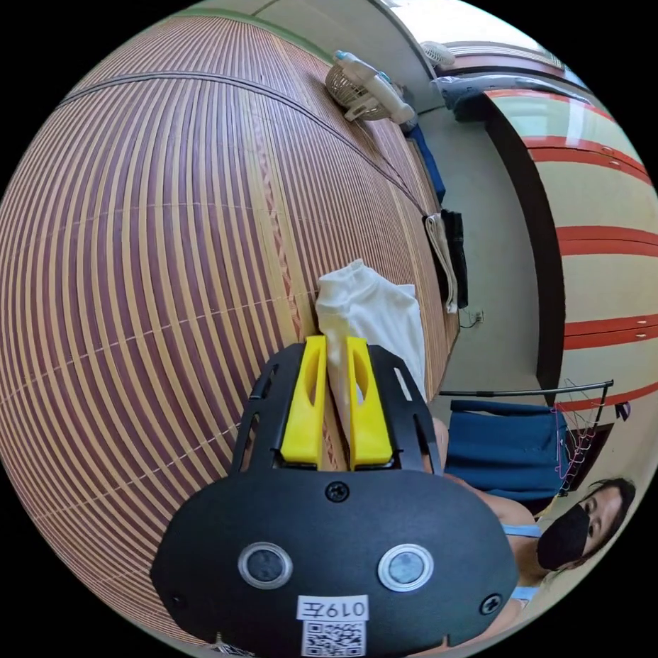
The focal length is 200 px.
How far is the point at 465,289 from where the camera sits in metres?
1.273

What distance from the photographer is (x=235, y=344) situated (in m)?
0.227

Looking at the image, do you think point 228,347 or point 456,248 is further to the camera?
point 456,248

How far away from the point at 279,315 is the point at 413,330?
1.688 feet

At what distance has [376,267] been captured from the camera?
563mm

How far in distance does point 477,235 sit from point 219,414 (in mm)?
3044

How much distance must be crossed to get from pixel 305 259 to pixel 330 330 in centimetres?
13.2

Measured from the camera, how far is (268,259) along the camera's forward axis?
278mm

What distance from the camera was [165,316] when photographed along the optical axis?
0.553 ft

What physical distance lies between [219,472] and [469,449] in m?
2.090

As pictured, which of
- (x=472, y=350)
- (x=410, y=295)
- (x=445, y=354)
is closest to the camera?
(x=410, y=295)

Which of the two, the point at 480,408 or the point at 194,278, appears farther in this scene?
the point at 480,408

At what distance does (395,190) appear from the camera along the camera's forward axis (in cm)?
85.4

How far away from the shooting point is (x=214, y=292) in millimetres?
213

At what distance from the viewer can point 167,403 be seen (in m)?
0.156

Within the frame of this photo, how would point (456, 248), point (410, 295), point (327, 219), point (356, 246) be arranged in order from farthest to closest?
1. point (456, 248)
2. point (410, 295)
3. point (356, 246)
4. point (327, 219)

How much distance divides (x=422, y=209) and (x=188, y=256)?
5.557ft

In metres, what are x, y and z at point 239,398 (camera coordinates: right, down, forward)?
(-0.108, 0.083, 0.217)

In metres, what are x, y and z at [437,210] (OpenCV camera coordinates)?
(1.277, -1.422, 1.925)

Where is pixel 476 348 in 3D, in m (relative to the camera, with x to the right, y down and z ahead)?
(2.098, 0.257, 2.380)

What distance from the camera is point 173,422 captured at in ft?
0.505

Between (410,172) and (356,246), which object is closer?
(356,246)

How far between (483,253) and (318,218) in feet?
8.970
